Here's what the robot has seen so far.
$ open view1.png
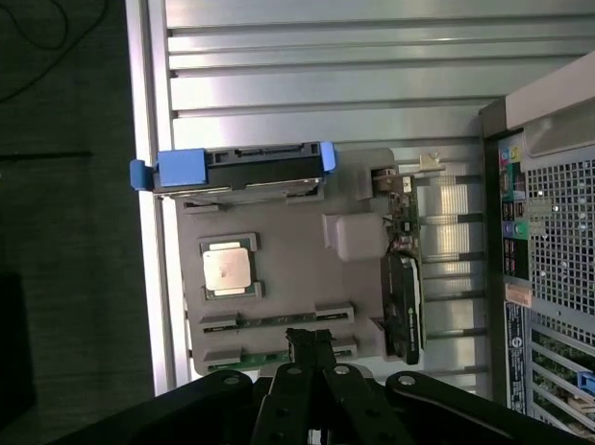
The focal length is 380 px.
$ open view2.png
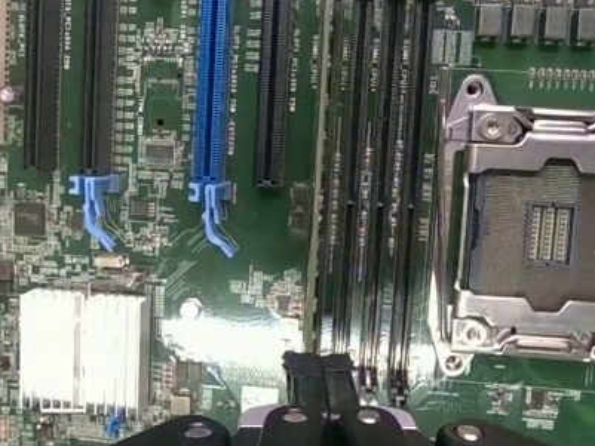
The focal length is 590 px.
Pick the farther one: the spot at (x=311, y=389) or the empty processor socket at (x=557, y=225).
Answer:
Farther: the empty processor socket at (x=557, y=225)
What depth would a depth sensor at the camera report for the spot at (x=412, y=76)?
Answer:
Roughly 0.194 m from the viewpoint.
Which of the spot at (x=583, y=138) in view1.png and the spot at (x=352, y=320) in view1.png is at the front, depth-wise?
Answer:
It's the spot at (x=583, y=138) in view1.png.
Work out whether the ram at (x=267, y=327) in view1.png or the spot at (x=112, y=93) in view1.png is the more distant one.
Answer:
It's the spot at (x=112, y=93) in view1.png.
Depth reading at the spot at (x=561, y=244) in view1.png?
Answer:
I'd estimate 0.293 m.
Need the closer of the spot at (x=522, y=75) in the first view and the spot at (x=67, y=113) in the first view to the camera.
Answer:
The spot at (x=522, y=75) in the first view is in front.
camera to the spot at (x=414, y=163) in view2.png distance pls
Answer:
It's about 0.198 m away.
